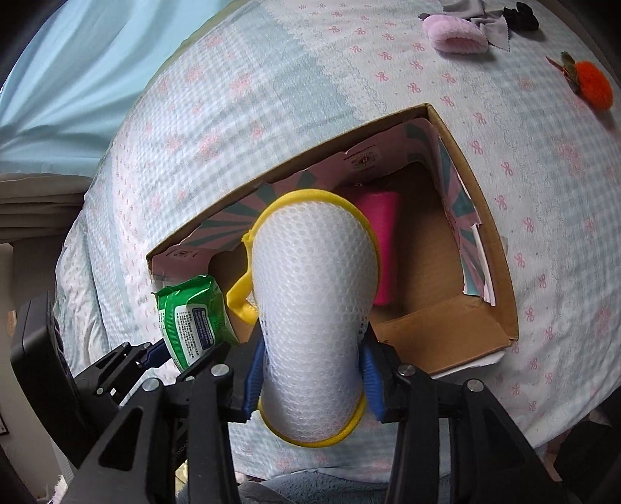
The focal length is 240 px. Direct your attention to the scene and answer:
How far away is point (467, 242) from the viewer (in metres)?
0.152

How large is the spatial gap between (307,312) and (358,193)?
5.29 inches

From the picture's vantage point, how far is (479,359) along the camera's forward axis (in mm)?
117

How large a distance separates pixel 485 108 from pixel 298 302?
0.271 m

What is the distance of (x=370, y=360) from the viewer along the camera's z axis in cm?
8.3

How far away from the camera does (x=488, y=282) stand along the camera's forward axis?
0.124 meters

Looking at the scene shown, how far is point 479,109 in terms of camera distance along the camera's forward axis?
16.2 centimetres

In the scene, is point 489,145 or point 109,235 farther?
point 109,235

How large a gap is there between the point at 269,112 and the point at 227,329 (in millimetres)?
262

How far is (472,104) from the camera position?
164mm

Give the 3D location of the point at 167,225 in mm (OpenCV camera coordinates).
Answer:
(-250, -70, 355)

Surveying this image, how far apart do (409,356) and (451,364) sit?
0.035 m

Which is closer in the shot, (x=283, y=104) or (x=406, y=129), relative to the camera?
(x=406, y=129)

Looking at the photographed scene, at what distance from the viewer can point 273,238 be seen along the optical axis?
0.096 m

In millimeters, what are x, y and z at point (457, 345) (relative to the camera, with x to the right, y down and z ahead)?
(99, 54, 133)

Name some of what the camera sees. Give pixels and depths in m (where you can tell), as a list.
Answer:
- grey cloth [489,29]
- orange pom-pom [594,85]
- box [489,233]: 0.110 m

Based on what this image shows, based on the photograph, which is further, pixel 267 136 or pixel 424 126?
pixel 267 136

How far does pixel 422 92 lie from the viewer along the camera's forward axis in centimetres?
18.5
